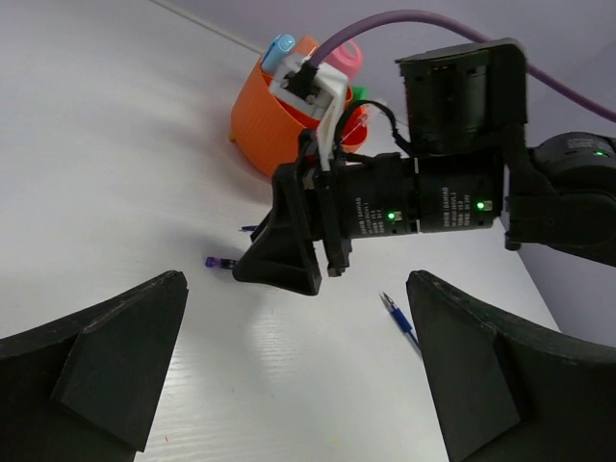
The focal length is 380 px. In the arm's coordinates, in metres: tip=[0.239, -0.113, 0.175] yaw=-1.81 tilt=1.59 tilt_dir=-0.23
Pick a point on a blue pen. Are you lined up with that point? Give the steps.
Blue pen: pixel (283, 43)
Spot straight below the gripper: (165, 395)
Offset right in the image ≈ -0.001 m
Offset up in the image ≈ 0.283 m
Image right, in the arm's axes = (cos(yaw), sin(yaw)) = (cos(-1.81), sin(-1.81)) = (-0.237, -0.972)
Image up, in the arm's axes = (-sin(yaw), cos(yaw)) = (0.972, -0.237)
Move = offset right · image right + offset up · image up = -0.001 · (-0.237, -0.972) + 0.283 · (0.972, -0.237) = (0.275, -0.066) m
Target = tip + move = (0.239, -0.113) + (0.275, -0.066) = (0.514, -0.179) m
Distance to move = √(0.275² + (-0.066)²) = 0.283 m
Lined up (within 0.02 m)? 0.283 ≥ 0.02, so no
